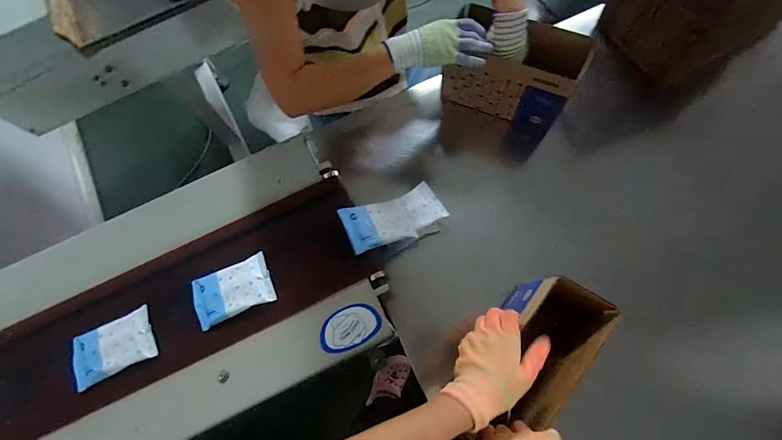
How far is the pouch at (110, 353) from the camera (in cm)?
57.7
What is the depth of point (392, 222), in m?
0.630
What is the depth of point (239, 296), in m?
0.583
